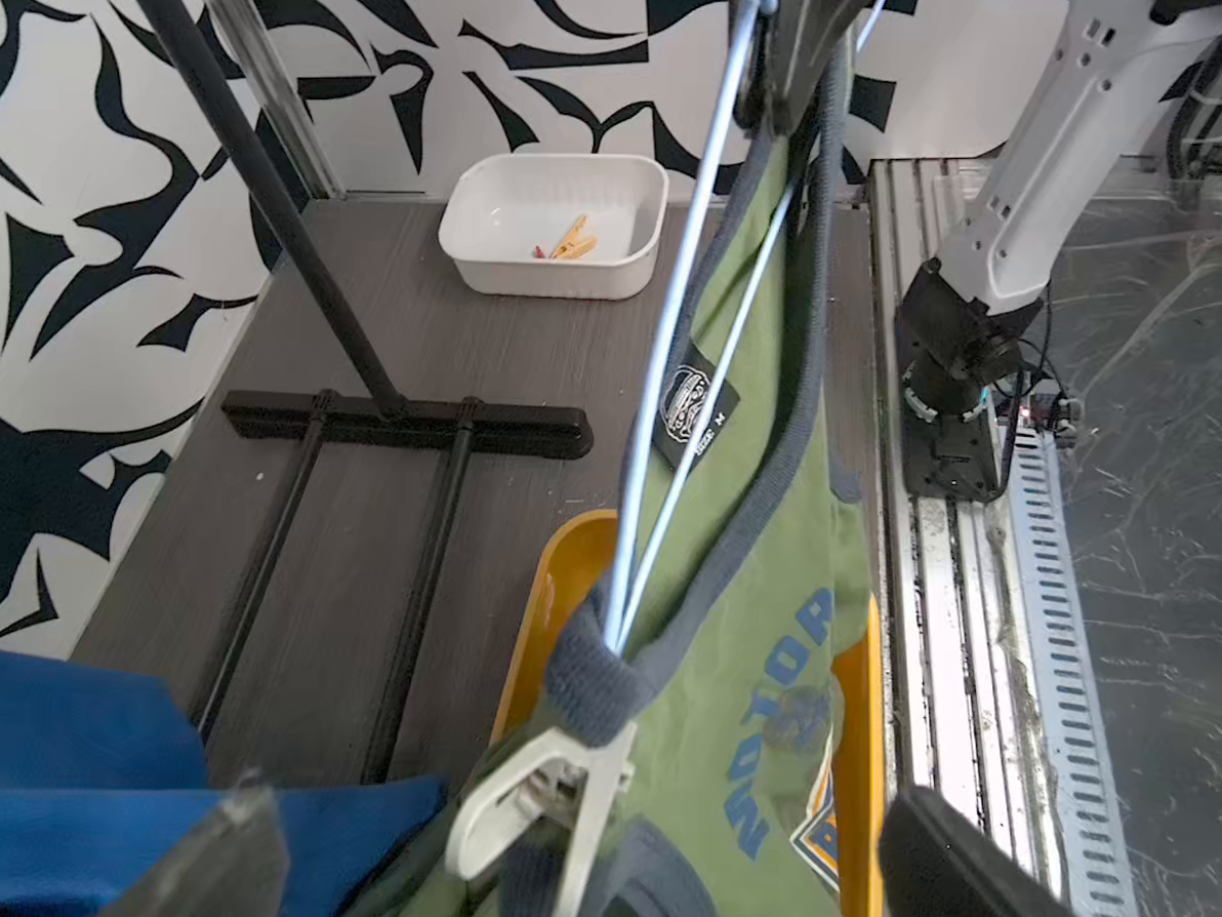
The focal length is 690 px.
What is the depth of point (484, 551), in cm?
62.3
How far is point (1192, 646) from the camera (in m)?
0.499
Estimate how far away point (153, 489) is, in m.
0.730
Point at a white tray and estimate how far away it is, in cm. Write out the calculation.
Position in the image: (558, 273)
Opposite edges: (441, 220), (663, 229)
Size in the image = √((663 - 441)² + (229 - 220)²) = 222 px
Actual size ≈ 25.2 cm
Depth = focal length × actual size / size in the image = 690 × 25.2 / 222 = 78.3 cm
